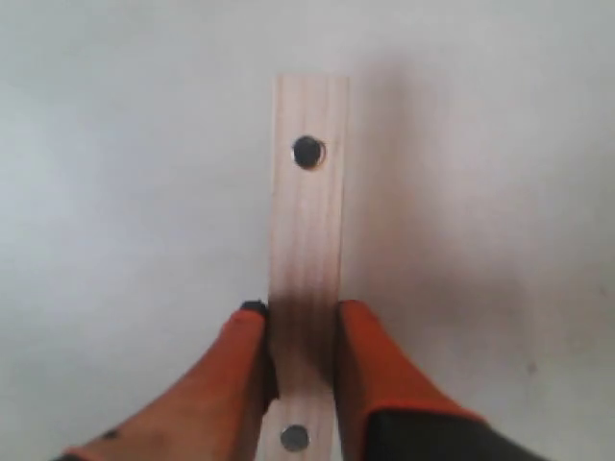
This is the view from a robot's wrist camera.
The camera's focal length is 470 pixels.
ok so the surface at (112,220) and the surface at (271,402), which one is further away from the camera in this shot The surface at (112,220).
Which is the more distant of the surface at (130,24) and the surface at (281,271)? The surface at (130,24).
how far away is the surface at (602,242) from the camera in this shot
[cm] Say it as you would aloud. Fourteen centimetres.
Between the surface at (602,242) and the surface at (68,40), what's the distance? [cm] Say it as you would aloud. Seventeen centimetres.
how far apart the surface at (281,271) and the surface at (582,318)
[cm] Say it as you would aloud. Ten centimetres.
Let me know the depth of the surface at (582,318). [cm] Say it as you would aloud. Fourteen centimetres.
